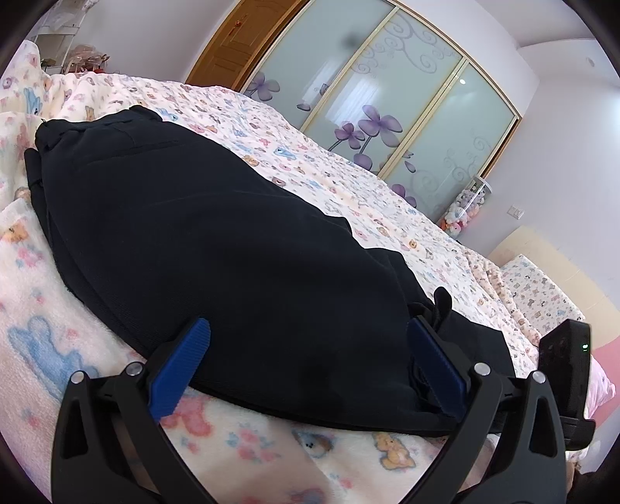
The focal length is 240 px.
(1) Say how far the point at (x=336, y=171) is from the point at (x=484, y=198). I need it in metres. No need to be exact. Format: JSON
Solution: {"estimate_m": 1.81}
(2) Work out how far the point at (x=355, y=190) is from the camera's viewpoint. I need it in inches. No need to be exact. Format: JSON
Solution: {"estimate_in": 33}
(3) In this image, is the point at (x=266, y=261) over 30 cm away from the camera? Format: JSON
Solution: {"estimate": false}
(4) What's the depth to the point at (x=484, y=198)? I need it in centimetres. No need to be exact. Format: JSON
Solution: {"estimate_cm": 178}
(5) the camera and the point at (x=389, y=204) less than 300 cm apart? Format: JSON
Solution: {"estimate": true}
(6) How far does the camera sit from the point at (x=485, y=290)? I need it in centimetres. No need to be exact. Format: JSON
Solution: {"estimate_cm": 92}
